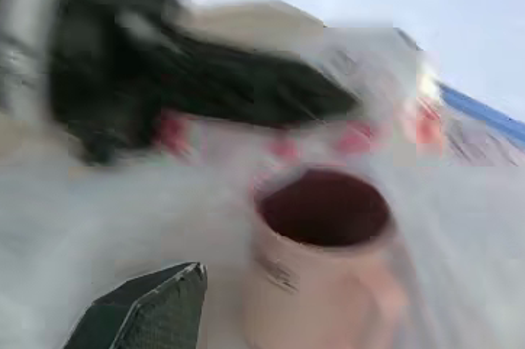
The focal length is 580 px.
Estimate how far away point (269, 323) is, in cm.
30.7
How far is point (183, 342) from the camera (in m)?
0.09
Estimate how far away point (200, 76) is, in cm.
20.2
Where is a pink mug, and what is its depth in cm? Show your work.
Position in the image: (338, 304)
Edge pixels: (251, 265), (400, 284)
Span in pixels = sqrt((400 - 251)^2 + (284 - 265)^2) = 150 px
Physical span ≈ 7.7 cm
Depth = focal length * physical span / span in pixels = 580 * 7.7 / 150 = 29.8 cm
